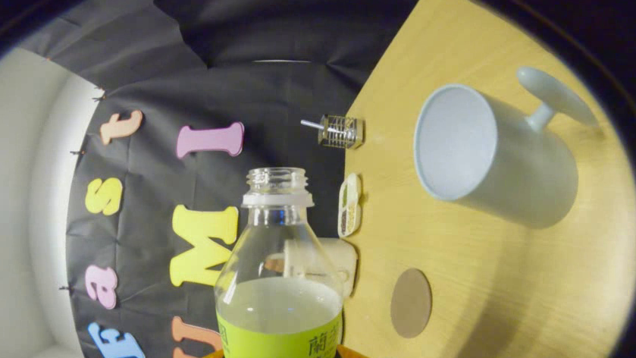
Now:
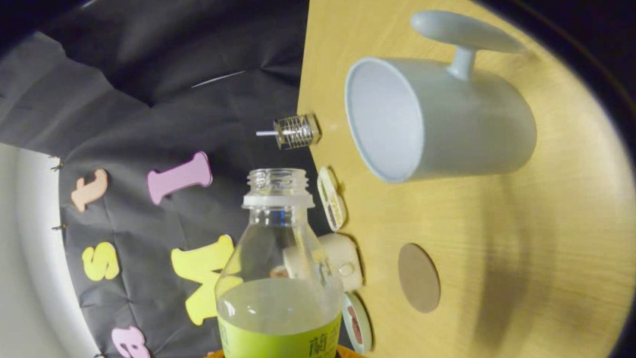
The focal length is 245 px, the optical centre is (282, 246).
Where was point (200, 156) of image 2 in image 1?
[237, 126]
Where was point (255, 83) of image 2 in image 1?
[316, 76]
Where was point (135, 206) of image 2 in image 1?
[157, 154]
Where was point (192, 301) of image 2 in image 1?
[178, 260]
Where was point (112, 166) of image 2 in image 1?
[150, 111]
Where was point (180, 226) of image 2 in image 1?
[194, 185]
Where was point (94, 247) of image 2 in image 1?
[103, 180]
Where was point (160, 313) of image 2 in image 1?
[142, 263]
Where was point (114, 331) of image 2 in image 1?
[90, 267]
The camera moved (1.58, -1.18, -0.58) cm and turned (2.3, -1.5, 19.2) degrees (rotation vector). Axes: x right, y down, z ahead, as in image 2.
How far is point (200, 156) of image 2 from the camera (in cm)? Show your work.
Match in image 1: (237, 126)
Lens distortion: too large to triangulate
Depth ~ 81.6 cm
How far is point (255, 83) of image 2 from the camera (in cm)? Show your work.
Match in image 1: (316, 76)
Lens distortion: too large to triangulate
Depth ~ 76.2 cm
